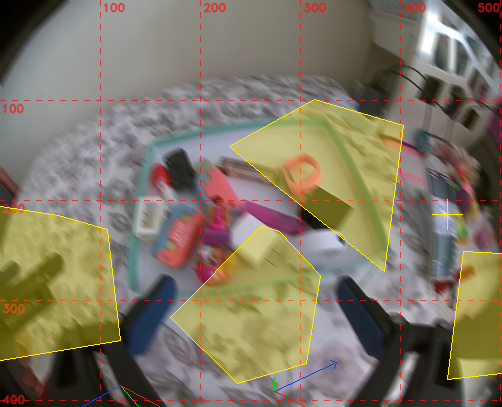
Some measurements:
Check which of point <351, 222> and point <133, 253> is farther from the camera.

Point <351, 222>.

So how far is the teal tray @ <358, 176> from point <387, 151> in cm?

17.1 centimeters.

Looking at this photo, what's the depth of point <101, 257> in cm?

21.6 centimeters.

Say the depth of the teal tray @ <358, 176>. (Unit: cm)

22.6 centimeters.

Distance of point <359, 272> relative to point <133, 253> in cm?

26.6 centimeters.

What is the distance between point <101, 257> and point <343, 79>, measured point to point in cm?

75.0 centimeters.

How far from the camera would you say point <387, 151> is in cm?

30.3 centimeters.

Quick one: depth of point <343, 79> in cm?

44.3 centimeters.

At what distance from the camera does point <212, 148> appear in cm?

28.7 centimeters.

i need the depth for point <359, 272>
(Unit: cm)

19.8 centimeters.

